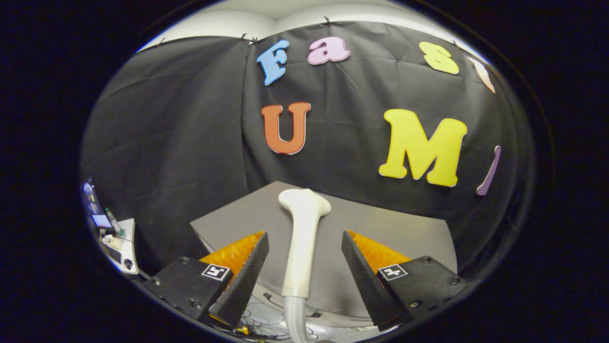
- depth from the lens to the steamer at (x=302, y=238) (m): 0.208
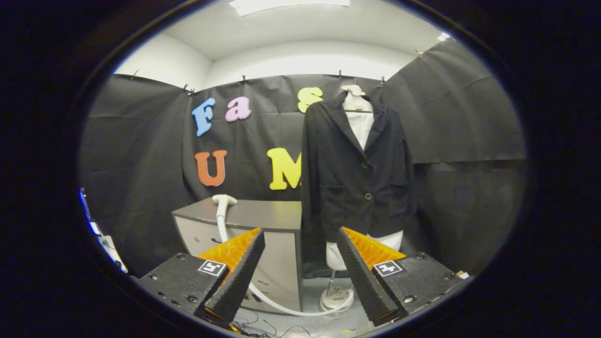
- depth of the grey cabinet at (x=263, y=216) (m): 0.510
